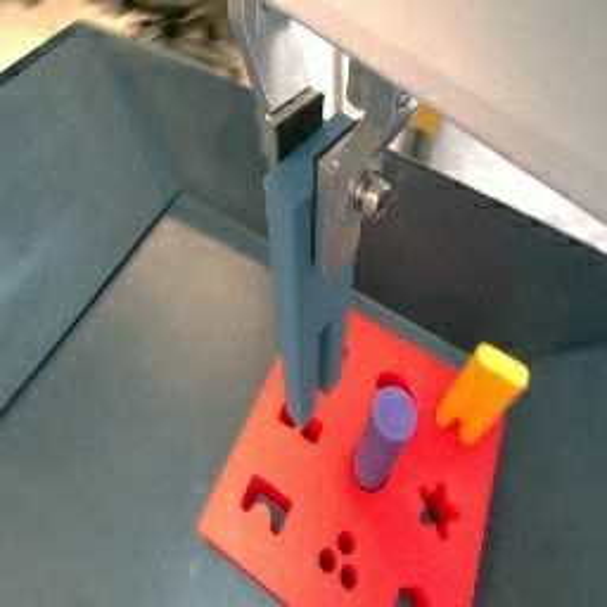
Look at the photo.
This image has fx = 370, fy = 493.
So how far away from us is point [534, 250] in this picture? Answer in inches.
14.6 inches
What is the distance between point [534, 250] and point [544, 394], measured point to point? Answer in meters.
0.121 meters
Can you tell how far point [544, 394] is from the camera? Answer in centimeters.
39.6 centimeters
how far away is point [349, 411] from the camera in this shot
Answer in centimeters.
37.9 centimeters
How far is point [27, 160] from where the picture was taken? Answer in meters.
0.441 meters
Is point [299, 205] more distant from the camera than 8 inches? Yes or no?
No
